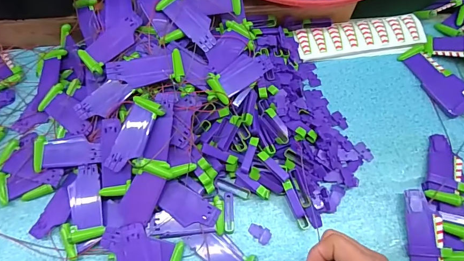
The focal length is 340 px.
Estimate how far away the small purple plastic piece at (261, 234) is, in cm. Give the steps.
Endpoints: (248, 229), (270, 239)
Real span: about 2.9 cm
Apparent span = sqrt((270 - 248)^2 + (239 - 229)^2) = 24 px
Depth = focal length * real span / apparent span = 340 * 2.9 / 24 = 41.1 cm
